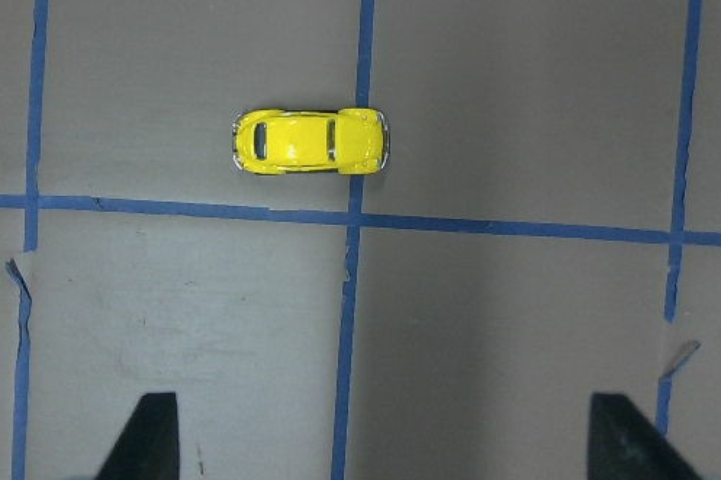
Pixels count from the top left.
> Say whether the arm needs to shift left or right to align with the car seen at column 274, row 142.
Left.
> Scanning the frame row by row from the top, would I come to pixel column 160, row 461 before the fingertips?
No.
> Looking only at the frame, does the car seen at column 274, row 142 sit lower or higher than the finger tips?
Higher.
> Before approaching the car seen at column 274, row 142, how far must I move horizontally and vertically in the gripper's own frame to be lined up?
Left 5 cm, up 4 cm.
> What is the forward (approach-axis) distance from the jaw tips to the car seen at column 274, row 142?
About 32 cm.
